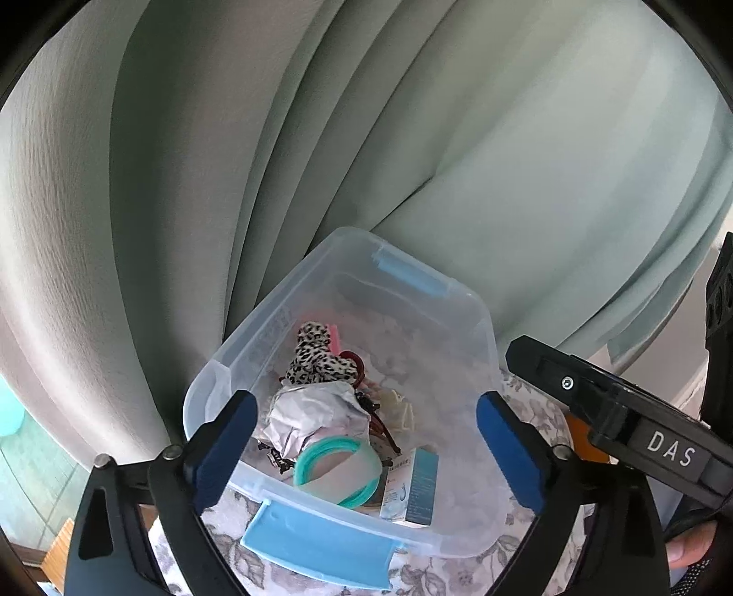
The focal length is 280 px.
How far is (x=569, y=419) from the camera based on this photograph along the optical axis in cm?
50.8

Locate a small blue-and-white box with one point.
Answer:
[412,486]

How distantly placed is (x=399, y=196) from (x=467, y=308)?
0.597 feet

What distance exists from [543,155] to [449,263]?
0.22 metres

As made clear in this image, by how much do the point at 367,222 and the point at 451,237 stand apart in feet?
0.42

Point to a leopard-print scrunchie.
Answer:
(316, 355)

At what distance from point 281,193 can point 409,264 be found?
0.19 m

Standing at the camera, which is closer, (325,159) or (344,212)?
(325,159)

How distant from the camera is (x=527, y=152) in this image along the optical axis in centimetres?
27.1

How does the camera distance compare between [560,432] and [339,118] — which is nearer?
[339,118]

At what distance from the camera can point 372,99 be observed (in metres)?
0.27

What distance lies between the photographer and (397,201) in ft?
1.24

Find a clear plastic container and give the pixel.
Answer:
(467, 298)

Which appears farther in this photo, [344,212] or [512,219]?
[344,212]

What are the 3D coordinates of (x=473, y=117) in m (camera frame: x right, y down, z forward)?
(0.143, -0.265, 0.291)

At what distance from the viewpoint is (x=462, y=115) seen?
292mm

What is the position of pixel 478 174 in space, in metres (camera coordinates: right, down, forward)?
(0.145, -0.181, 0.311)

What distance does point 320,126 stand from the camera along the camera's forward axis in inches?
9.03

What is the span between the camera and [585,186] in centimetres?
28.9

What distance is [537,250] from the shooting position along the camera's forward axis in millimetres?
375
